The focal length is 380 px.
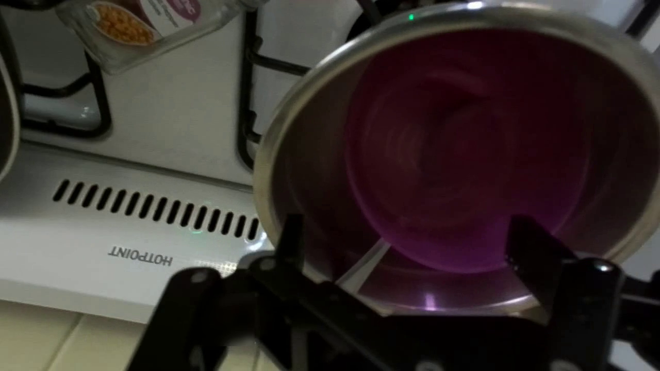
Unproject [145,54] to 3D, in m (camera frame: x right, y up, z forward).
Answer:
(-0.104, 0.073, 0.209)

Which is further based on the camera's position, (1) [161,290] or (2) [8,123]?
(1) [161,290]

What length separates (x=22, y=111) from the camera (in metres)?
0.21

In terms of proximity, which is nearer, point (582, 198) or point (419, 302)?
point (582, 198)

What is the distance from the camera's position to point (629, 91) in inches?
5.54

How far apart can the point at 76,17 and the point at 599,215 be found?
0.28 metres

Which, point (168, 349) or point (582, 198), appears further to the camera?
point (582, 198)

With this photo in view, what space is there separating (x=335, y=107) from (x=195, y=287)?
107 millimetres

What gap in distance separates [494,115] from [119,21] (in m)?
0.20

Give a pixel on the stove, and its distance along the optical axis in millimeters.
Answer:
[124,288], 274 millimeters

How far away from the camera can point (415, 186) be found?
0.685ft

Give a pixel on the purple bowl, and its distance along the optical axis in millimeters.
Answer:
(464,181), 205 millimeters

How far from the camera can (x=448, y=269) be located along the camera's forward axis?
0.646 ft

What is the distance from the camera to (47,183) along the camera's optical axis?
0.979 feet

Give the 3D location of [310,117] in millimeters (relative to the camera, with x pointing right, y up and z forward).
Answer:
(-10, 31, 171)

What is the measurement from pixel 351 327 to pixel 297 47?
224 mm

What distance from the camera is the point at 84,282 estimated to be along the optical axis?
272 millimetres

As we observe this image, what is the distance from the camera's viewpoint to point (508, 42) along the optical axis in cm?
15.5

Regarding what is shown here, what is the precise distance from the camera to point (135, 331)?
1.123 feet
